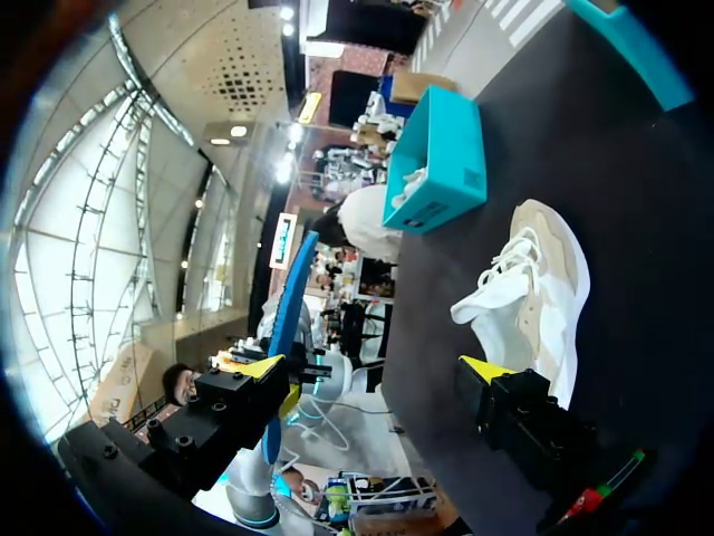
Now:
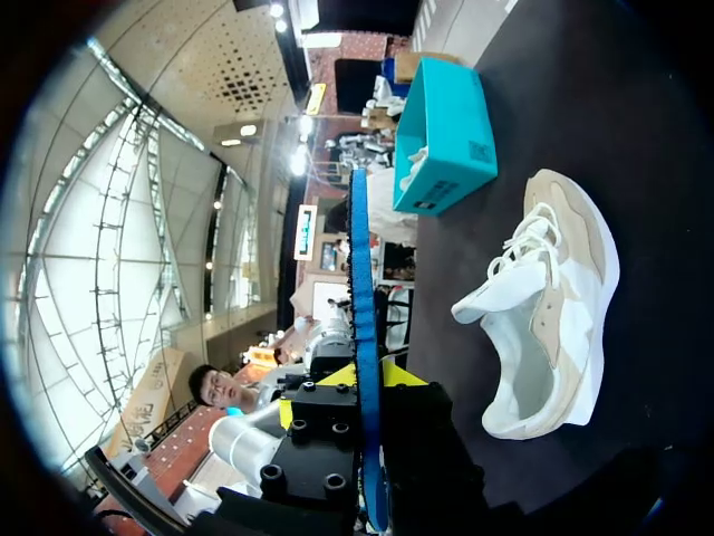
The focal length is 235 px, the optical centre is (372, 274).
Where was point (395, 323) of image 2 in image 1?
[370, 336]
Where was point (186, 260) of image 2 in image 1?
[163, 256]
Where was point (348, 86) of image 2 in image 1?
[342, 98]
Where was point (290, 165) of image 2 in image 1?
[275, 172]
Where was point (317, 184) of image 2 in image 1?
[299, 194]
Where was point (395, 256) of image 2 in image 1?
[371, 272]
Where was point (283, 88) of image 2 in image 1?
[279, 93]
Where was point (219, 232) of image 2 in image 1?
[197, 232]
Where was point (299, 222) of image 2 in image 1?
[278, 230]
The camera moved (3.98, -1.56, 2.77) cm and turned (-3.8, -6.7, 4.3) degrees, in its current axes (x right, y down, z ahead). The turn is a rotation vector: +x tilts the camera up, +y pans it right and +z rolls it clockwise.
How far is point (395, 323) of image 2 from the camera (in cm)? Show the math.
Same point in image 1: (370, 336)
Lens distortion: small
With the camera's turn undone = (370, 336) rotated by (3.8, 6.7, -4.3) degrees = (401, 319)
Disparity in x = 401 - 395 = 6 px, too small to triangulate
Depth ≈ 142.6 cm
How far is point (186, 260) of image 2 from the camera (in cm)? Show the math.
Same point in image 1: (163, 256)
Lens distortion: too large to triangulate
Depth ≈ 455.0 cm
